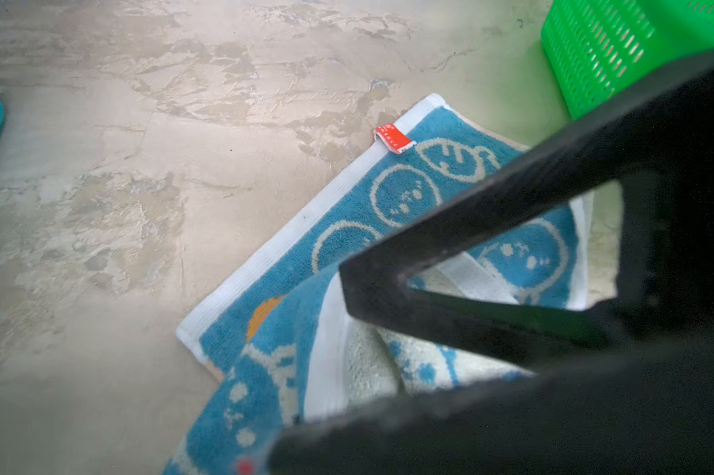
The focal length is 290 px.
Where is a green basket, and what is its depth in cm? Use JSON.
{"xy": [618, 25], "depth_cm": 19.5}
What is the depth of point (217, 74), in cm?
25.4
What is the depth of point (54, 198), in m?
0.190
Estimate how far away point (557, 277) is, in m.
0.161
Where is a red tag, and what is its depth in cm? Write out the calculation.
Position in the image: (391, 136)
Edges: (378, 127), (406, 149)
Size in the image = √((406 − 378)² + (149 − 127)²) = 36 px
Real size ≈ 2.7 cm
Distance from the camera = focal length × real size / size in the image = 290 × 2.7 / 36 = 21.8 cm
